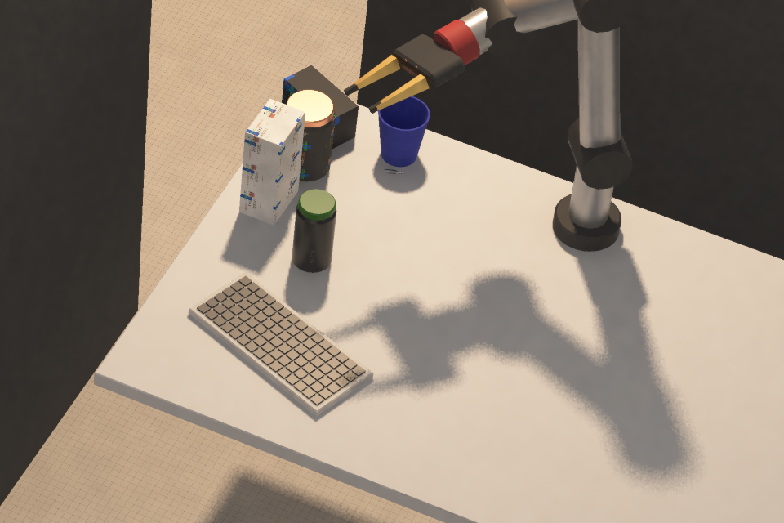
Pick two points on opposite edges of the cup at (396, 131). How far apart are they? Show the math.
True span ≈ 7.8 cm
Opposite edges: (380, 133), (425, 130)
Span in the image = √((425 - 380)² + (133 - 130)²) = 45 px
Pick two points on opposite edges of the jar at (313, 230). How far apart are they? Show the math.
True span ≈ 6.6 cm
Opposite edges: (294, 229), (334, 232)
Span in the image = √((334 - 294)² + (232 - 229)²) = 40 px
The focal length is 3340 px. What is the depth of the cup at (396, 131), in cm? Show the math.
Depth = focal length · true span / span in the image = 3340 · 7.8 / 45 = 578.9 cm
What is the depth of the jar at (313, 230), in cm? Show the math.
Depth = focal length · true span / span in the image = 3340 · 6.6 / 40 = 551.1 cm
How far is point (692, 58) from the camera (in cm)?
595.6
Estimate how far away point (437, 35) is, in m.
5.411
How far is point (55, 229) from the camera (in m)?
5.890
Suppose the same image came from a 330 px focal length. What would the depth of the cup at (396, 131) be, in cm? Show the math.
Depth = focal length · true span / span in the image = 330 · 7.8 / 45 = 57.2 cm
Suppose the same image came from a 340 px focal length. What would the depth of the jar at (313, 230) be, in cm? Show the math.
Depth = focal length · true span / span in the image = 340 · 6.6 / 40 = 56.1 cm
